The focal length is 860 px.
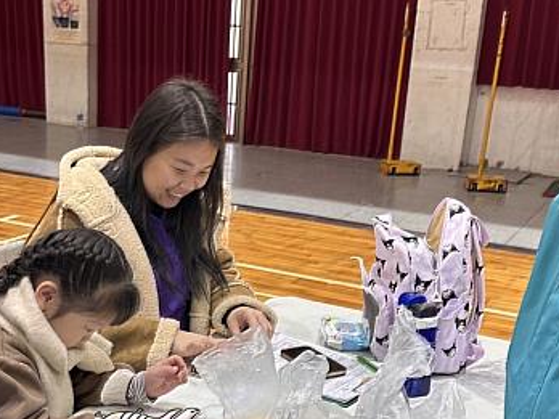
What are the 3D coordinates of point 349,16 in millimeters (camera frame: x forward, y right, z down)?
(8576, 654, -1824)

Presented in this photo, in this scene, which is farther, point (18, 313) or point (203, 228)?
point (203, 228)

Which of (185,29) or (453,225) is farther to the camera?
(185,29)

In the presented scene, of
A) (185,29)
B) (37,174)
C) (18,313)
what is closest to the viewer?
(18,313)

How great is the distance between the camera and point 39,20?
10161 millimetres

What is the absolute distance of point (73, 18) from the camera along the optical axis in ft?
31.7

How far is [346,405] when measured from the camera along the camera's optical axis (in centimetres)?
181

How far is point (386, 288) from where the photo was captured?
6.66 ft

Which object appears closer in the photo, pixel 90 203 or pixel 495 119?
pixel 90 203

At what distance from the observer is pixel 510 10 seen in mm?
7997

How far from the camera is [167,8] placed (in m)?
9.36

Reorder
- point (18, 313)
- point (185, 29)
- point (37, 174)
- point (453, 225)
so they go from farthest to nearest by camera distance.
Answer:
point (185, 29)
point (37, 174)
point (453, 225)
point (18, 313)

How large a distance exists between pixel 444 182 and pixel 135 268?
597cm

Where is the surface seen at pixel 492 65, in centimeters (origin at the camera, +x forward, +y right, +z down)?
(825, 193, -130)

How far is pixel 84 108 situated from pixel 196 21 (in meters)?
1.66

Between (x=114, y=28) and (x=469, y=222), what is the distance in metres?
8.11

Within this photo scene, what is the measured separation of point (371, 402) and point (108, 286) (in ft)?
1.87

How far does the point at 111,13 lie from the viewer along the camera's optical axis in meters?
9.62

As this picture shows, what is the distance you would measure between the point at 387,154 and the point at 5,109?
16.2ft

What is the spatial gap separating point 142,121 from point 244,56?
712 cm

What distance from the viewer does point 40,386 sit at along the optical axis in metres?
1.58

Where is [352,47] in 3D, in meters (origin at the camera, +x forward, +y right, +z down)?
(8.64, 0.69, -1.55)

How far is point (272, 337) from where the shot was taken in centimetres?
223
